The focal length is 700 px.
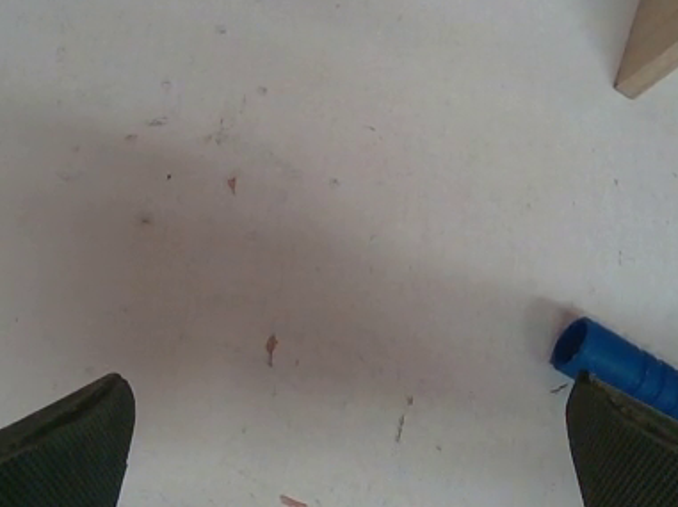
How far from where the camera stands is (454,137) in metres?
0.30

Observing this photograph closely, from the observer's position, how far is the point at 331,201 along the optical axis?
0.897 feet

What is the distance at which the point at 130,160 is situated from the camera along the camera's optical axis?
0.25 m

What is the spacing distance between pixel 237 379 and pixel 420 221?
0.10 metres

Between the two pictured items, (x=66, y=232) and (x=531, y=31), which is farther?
(x=531, y=31)

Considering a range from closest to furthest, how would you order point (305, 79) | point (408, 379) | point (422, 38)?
point (408, 379)
point (305, 79)
point (422, 38)

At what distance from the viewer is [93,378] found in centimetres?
22.9

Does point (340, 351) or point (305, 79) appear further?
point (305, 79)

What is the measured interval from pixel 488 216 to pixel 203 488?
157mm

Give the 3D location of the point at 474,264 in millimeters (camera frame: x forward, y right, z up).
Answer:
(285, 55, -5)

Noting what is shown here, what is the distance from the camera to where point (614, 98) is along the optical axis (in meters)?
0.33

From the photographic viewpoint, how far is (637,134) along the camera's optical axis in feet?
1.09

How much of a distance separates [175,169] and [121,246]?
0.04 metres

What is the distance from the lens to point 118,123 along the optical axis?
0.842 feet

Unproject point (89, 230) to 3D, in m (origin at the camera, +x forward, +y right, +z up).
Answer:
(0.243, -0.085, 0.008)

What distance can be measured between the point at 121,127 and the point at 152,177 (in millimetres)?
21

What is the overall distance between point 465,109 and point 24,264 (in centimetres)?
18.6

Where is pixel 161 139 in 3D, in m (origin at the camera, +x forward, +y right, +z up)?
(0.260, -0.065, 0.041)

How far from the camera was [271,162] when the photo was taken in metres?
0.27

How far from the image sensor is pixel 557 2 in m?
0.34

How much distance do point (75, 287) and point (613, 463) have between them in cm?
18.1

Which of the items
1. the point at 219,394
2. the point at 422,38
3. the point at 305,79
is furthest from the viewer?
the point at 422,38

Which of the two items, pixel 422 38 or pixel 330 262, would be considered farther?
pixel 422 38
